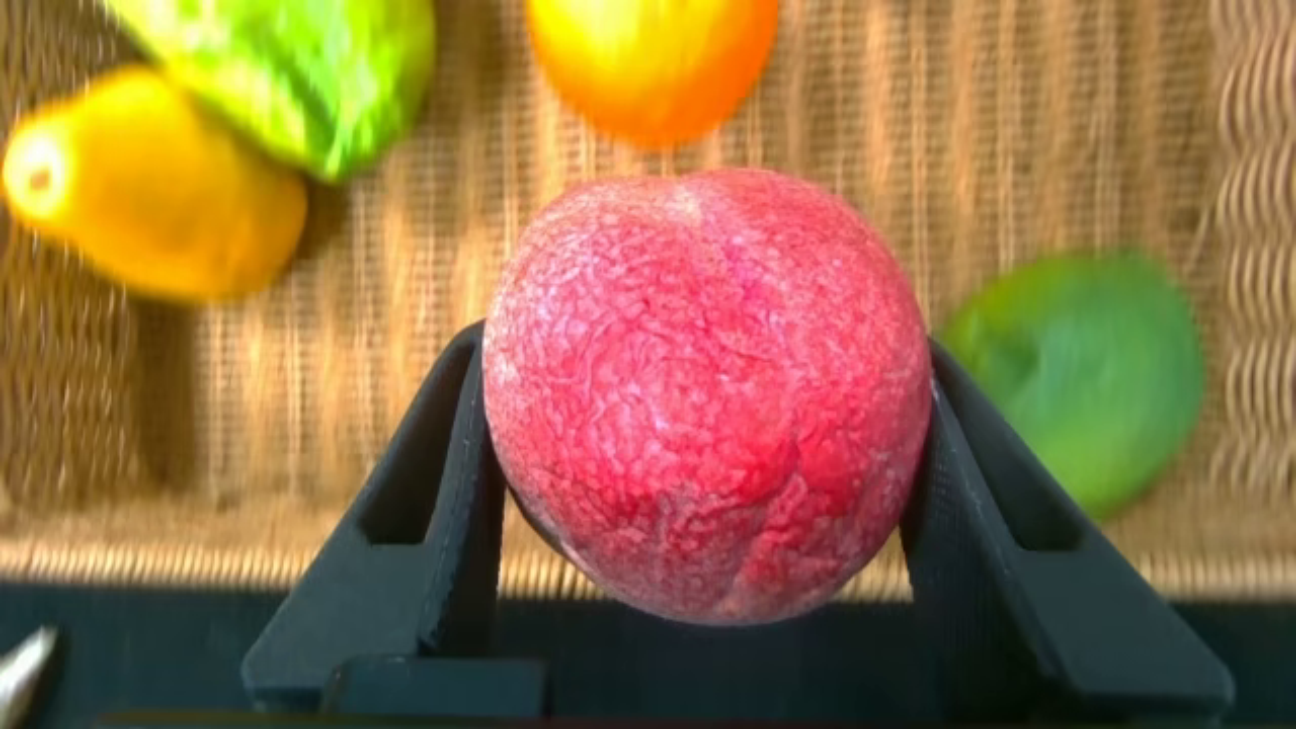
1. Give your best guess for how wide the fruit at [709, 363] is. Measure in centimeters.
6.7 cm.
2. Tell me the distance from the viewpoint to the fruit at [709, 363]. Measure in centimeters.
8.6 cm.
